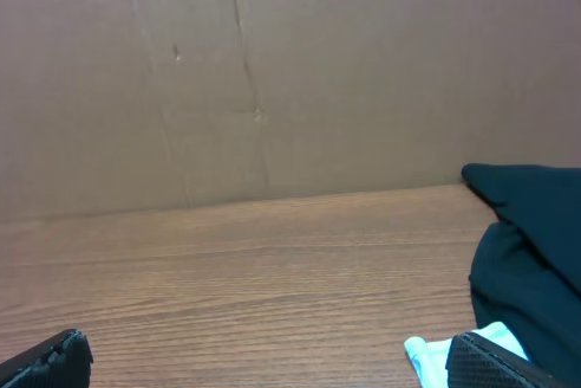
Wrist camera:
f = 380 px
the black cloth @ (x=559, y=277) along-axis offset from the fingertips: 22.5 cm
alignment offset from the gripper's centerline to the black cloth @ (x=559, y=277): Right by 26.8 cm, down by 13.1 cm
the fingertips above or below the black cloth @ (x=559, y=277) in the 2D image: Below
